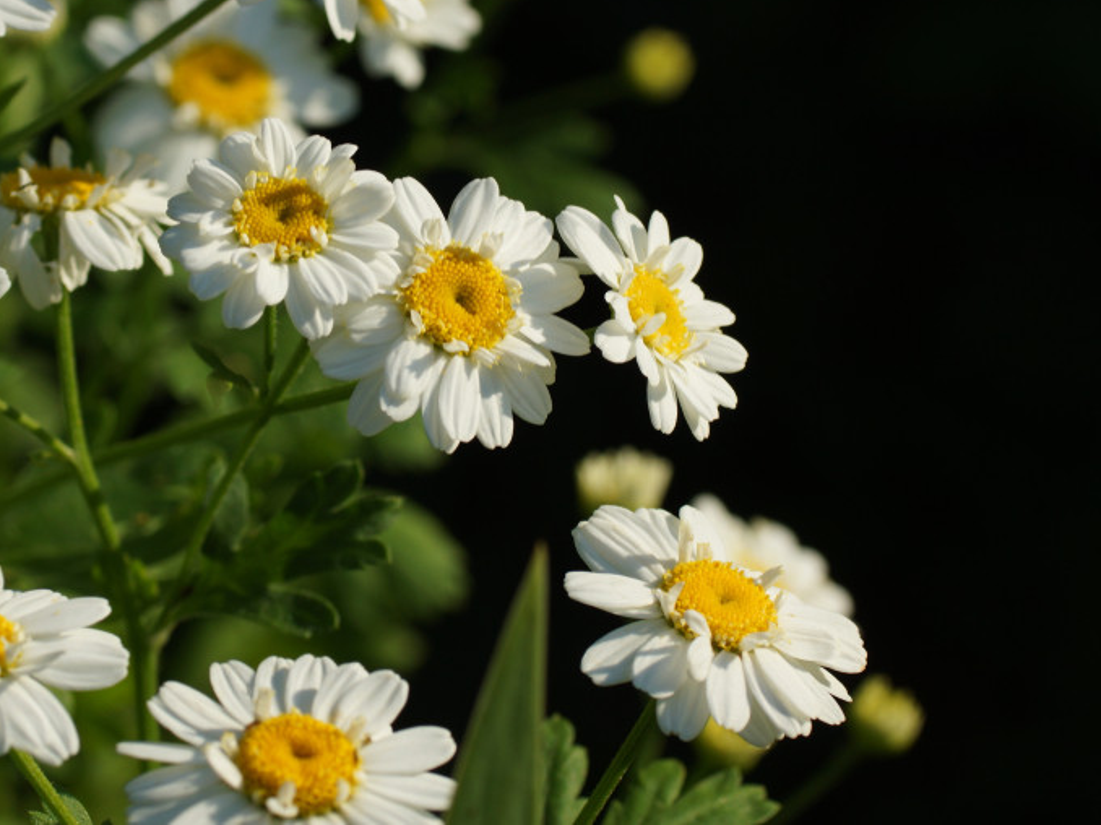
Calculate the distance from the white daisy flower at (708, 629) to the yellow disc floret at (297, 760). 29 mm
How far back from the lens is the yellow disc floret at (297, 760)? 151 mm
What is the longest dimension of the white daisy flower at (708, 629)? 21 mm
